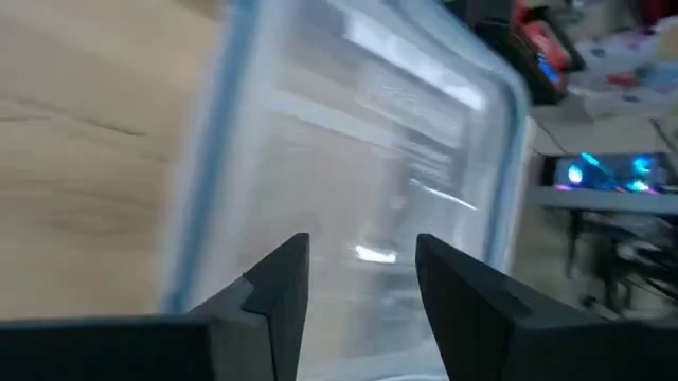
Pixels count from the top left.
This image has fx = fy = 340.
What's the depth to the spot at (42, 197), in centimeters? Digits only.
13.2
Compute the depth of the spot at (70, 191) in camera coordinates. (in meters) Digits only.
0.137
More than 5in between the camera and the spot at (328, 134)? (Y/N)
Y
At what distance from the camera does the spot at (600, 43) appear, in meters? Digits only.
1.881
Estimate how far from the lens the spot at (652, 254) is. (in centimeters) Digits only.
192.3
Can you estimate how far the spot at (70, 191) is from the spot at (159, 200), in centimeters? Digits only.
3.3
